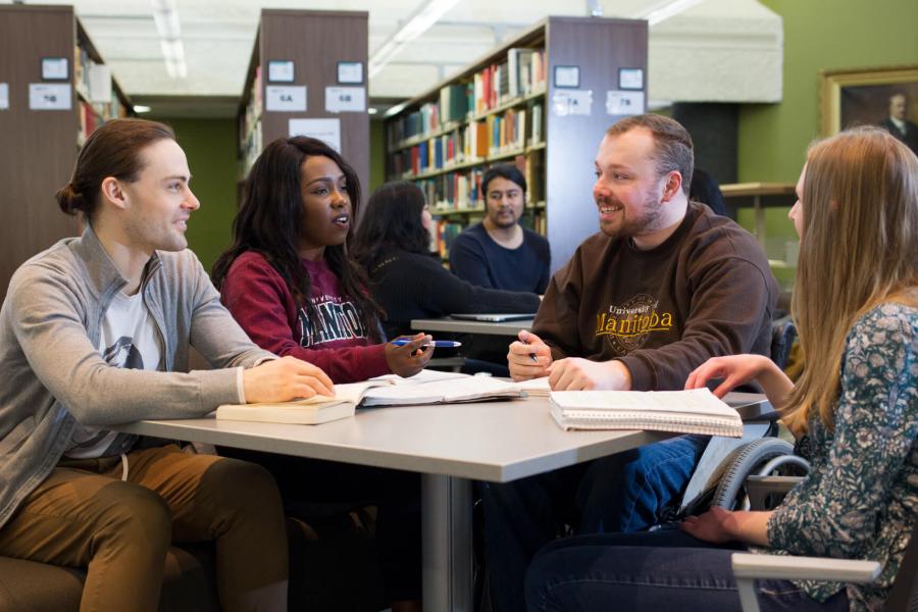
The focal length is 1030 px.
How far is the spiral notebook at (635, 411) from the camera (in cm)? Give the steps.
Edge pixels: (549, 406), (739, 414)
Actual size ≈ 29.1 cm
Size in pixels = √((739 − 549)² + (414 − 406)²) = 190 px
Distance = focal length × actual size ÷ size in pixels = 1030 × 29.1 ÷ 190 = 157.8 cm
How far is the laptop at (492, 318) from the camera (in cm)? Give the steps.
Edge pixels: (449, 318), (533, 318)
Actual size ≈ 33.5 cm
Size in pixels = 533 − 449 = 84 px
Distance = focal length × actual size ÷ size in pixels = 1030 × 33.5 ÷ 84 = 410.8 cm
